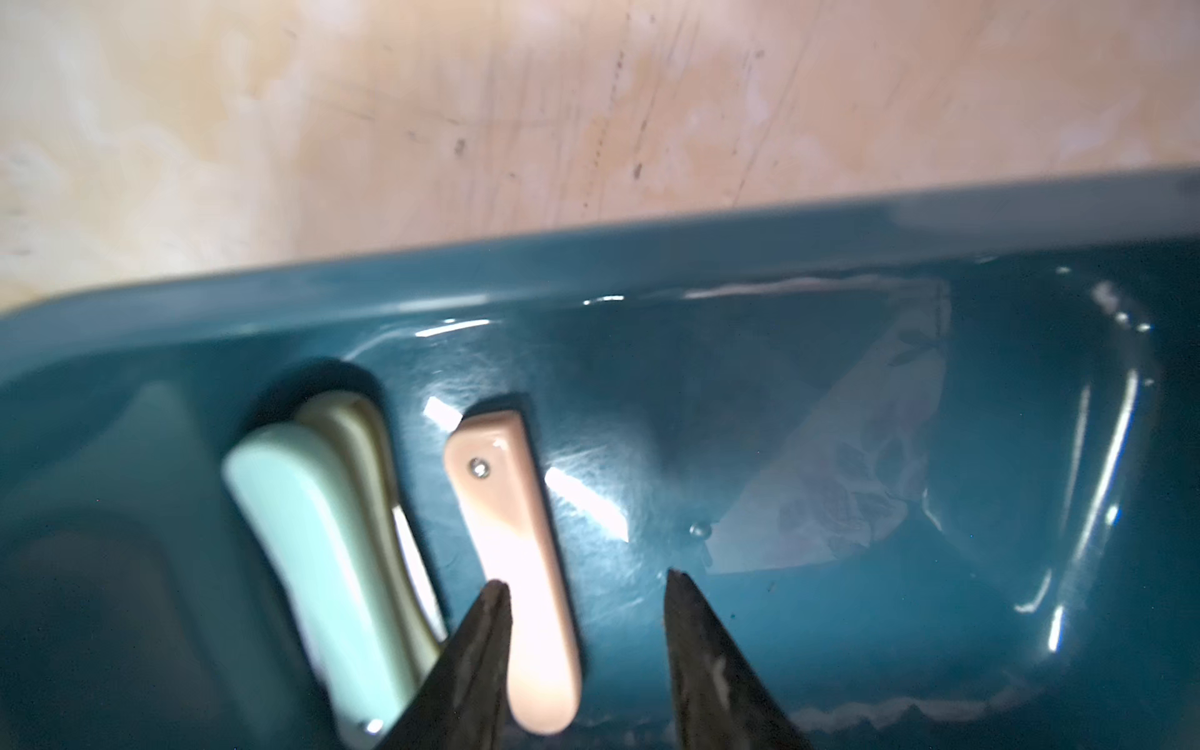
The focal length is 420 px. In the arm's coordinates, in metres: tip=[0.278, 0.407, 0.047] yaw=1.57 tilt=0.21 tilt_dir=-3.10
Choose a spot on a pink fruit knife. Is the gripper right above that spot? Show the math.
Pink fruit knife: at (520, 552)
Spot straight below the gripper: (594, 529)
Gap right in the image: about -0.019 m
Gap up in the image: about 0.001 m
Image right, in the arm's axes = (cos(yaw), sin(yaw)) = (cos(1.57), sin(1.57)) = (0.001, 1.000)
Image up, in the arm's axes = (-sin(yaw), cos(yaw)) = (-1.000, 0.001)
Move = gap right * image right + gap up * image up = -0.019 * (0.001, 1.000) + 0.001 * (-1.000, 0.001) = (-0.001, -0.019) m
Target = tip + move = (0.278, 0.407) + (-0.001, -0.019) = (0.277, 0.388) m
Distance to move = sqrt((-0.001)^2 + (-0.019)^2) = 0.019 m
Lined up (within 0.02 m)? 0.019 < 0.02, so yes
